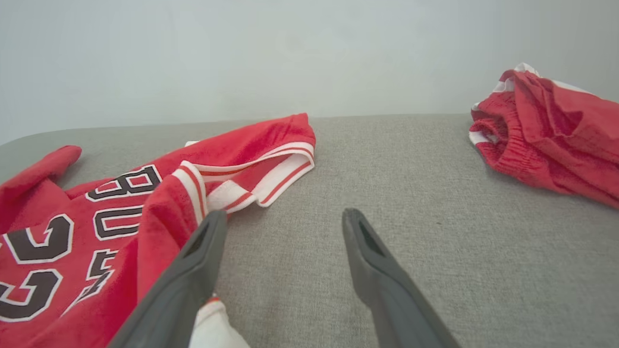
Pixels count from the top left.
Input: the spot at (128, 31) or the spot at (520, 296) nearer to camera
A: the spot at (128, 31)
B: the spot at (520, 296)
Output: B
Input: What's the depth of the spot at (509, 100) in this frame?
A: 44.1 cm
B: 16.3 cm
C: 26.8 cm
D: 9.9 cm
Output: C
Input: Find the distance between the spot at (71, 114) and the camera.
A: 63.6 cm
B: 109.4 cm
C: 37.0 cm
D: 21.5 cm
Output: A
